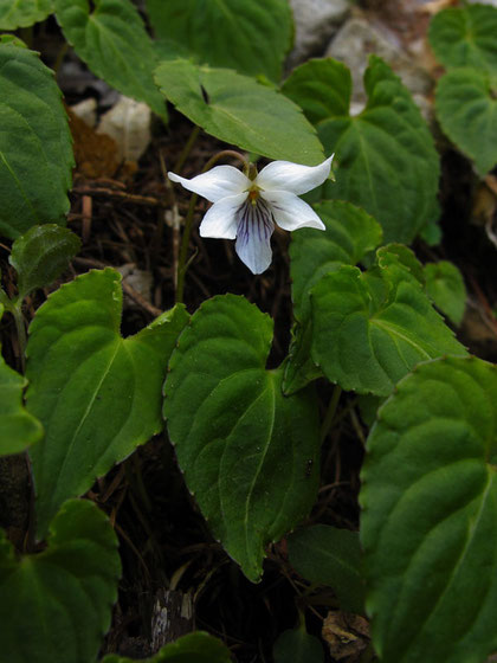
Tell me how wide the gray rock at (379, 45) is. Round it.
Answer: 0.02 metres.
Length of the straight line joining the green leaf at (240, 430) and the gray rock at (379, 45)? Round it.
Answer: 0.15 metres.
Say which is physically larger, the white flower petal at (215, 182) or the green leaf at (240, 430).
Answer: The green leaf.
